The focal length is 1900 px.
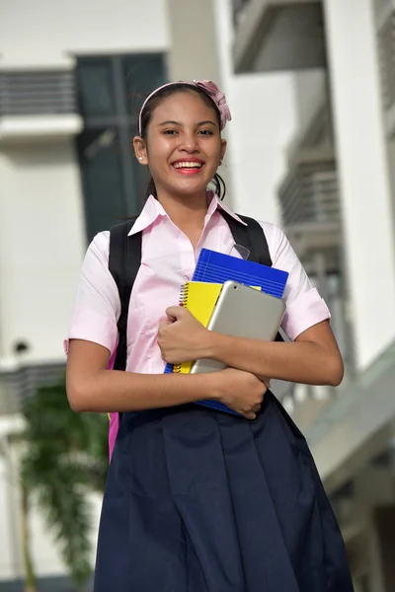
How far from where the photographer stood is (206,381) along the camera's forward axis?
2996 mm

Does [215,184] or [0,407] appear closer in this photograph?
[215,184]

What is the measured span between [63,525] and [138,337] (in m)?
19.8

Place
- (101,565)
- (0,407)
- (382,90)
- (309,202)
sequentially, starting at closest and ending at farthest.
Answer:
(101,565) < (382,90) < (309,202) < (0,407)

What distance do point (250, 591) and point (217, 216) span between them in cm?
68

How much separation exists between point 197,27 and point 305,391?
325 centimetres

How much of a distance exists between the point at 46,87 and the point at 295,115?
11.2m

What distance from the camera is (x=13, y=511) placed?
28.2 metres

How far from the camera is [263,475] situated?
3009 mm

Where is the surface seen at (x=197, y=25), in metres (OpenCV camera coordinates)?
(0.00, -2.31, 16.22)

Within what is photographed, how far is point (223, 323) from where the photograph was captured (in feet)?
10.00

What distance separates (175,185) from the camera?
3205 millimetres

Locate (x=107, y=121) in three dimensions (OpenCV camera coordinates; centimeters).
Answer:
(-149, -288, 3150)

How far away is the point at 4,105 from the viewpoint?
99.6 ft

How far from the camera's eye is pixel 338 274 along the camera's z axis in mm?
17534

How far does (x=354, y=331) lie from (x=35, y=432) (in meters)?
11.2

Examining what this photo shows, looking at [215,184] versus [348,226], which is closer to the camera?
[215,184]

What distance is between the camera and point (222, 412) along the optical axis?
10.1ft

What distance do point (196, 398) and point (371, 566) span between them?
1026 centimetres

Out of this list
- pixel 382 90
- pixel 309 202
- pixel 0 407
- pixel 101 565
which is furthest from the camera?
pixel 0 407

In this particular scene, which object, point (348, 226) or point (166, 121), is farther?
point (348, 226)

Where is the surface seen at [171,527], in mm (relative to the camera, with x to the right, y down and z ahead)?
(-41, 364, 2994)

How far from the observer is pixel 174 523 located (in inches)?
118
